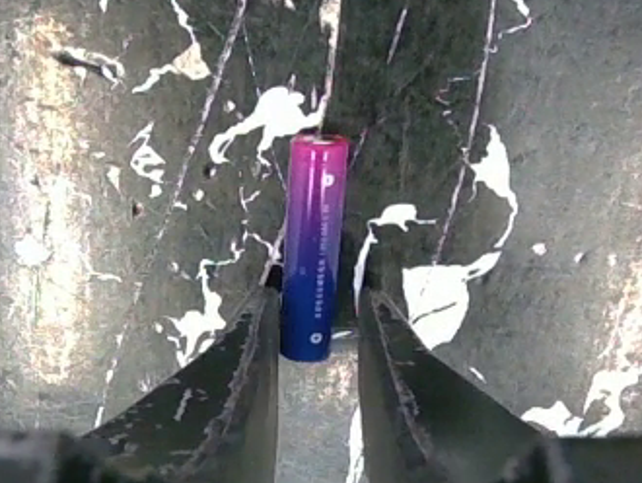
depth reading for the spot at pixel (x=502, y=388) ... 159mm
distance from camera to the spot at pixel (x=360, y=404) ... 155mm
distance between the spot at pixel (x=67, y=63) and the spot at pixel (x=349, y=197) ... 57mm
